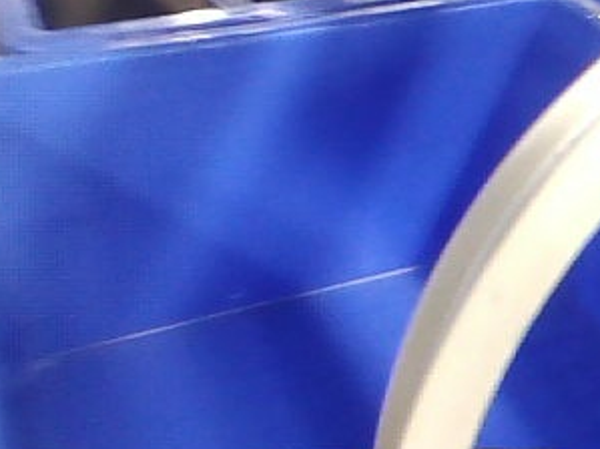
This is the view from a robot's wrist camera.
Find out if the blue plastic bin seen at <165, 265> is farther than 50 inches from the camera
no
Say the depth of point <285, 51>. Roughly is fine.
about 19 inches
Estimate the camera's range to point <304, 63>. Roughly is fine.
about 20 inches
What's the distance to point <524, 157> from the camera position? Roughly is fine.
about 4 inches
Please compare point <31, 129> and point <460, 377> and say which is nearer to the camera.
point <460, 377>
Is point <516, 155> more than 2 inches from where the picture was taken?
yes
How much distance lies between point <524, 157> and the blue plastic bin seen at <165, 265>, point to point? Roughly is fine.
about 17 inches
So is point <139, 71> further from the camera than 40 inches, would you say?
no
